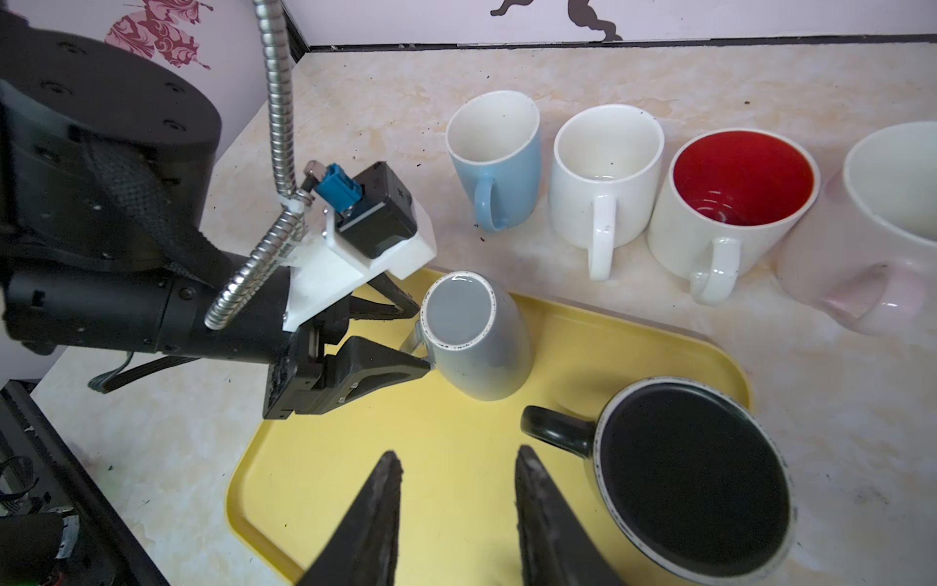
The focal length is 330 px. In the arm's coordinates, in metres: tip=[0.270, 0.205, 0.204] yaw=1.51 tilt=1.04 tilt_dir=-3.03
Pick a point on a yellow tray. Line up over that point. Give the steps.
Yellow tray: pixel (582, 345)
Going straight down, the gripper lands at: (527, 487)
Gap right in the image ≈ 0.058 m
Gap up in the image ≈ 0.098 m
Image right, in the arm's axes = (cos(yaw), sin(yaw)) = (cos(1.51), sin(1.51)) = (0.061, 0.998)
Image up, in the arm's axes = (-sin(yaw), cos(yaw)) = (-0.998, 0.061)
Move = gap right × image right + gap up × image up = 0.058 × (0.061, 0.998) + 0.098 × (-0.998, 0.061) = (-0.094, 0.064) m
Target = tip + move = (0.270, 0.205) + (-0.094, 0.064) = (0.176, 0.269) m
Length of the move = √((-0.094)² + 0.064²) = 0.114 m
Lined up already (within 0.02 m)? 0.114 ≥ 0.02, so no
